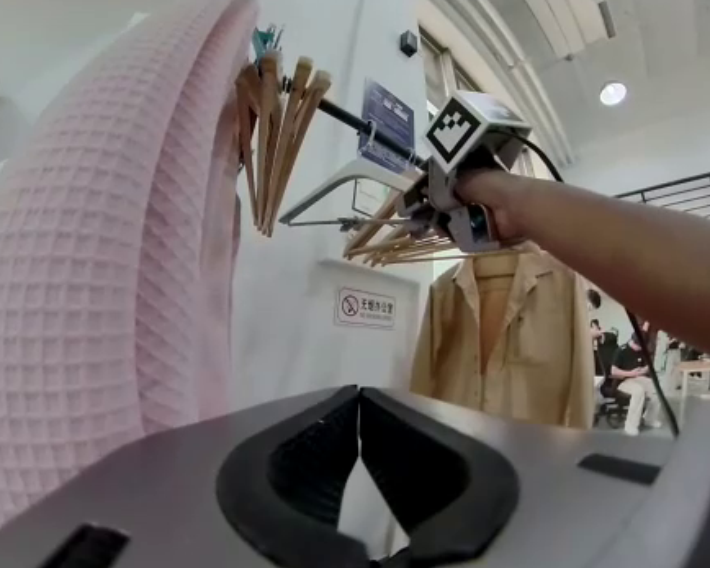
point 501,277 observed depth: 69 cm.
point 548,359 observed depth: 54 cm.
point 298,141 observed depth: 22 cm.
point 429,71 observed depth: 243 cm.
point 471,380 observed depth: 63 cm.
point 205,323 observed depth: 17 cm.
